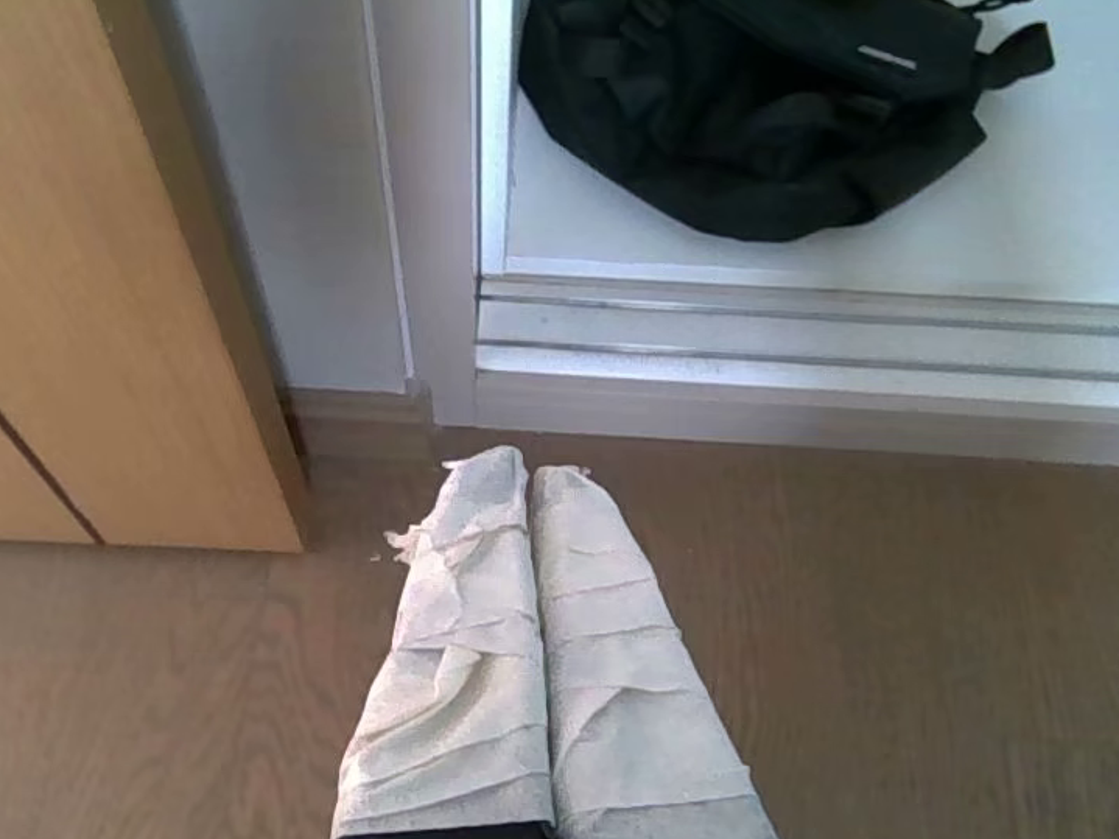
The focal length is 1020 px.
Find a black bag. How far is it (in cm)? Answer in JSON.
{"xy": [763, 83], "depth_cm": 76.6}
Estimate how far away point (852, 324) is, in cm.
77.4
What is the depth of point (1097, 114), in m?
0.836
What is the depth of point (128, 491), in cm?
68.1
